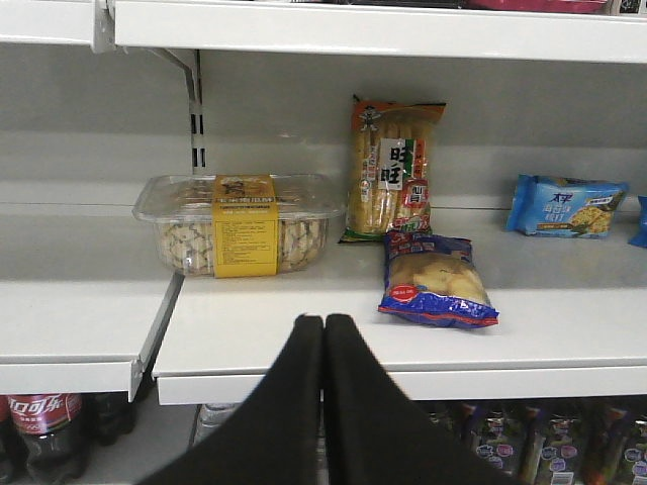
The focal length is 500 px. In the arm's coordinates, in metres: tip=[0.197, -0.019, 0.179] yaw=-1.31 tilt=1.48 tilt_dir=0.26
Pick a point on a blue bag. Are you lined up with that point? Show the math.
Blue bag: at (439, 278)
Where the gripper would land if it went straight down: below the image
Offset right in the image ~ 0.139 m
Offset up in the image ~ 0.369 m
Image right, in the arm's axes = (cos(yaw), sin(yaw)) = (cos(-1.31), sin(-1.31)) = (0.258, -0.966)
Image up, in the arm's axes = (-sin(yaw), cos(yaw)) = (0.966, 0.258)
Move = offset right * image right + offset up * image up = 0.139 * (0.258, -0.966) + 0.369 * (0.966, 0.258) = (0.392, -0.039) m
Goal = tip + move = (0.197, -0.019) + (0.392, -0.039) = (0.589, -0.058) m
Distance to move = sqrt(0.392**2 + (-0.039)**2) = 0.394 m
Lined up (within 0.02 m)? 0.394 >= 0.02, so no
